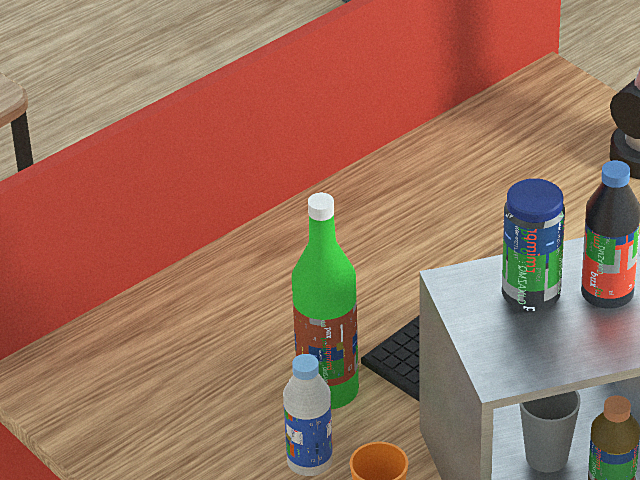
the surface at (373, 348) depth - 2.89 m.
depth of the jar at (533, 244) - 2.50 m.
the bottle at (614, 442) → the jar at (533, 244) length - 0.28 m.
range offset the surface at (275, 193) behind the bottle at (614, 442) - 0.48 m.
